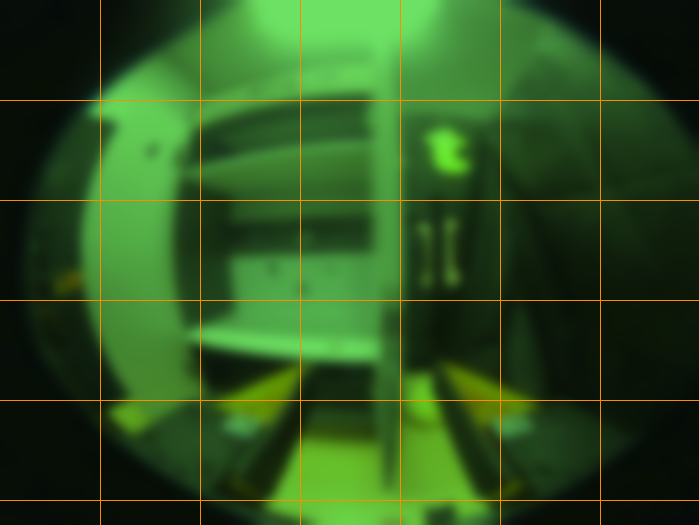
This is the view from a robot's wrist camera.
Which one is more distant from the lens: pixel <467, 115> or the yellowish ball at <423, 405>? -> pixel <467, 115>
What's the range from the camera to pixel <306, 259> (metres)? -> 0.191 metres
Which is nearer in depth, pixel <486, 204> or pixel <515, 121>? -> pixel <515, 121>
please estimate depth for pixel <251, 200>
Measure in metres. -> 0.191 metres
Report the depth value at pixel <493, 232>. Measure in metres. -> 0.241 metres
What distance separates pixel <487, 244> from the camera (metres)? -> 0.245 metres
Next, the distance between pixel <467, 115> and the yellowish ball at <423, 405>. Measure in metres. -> 0.399 metres
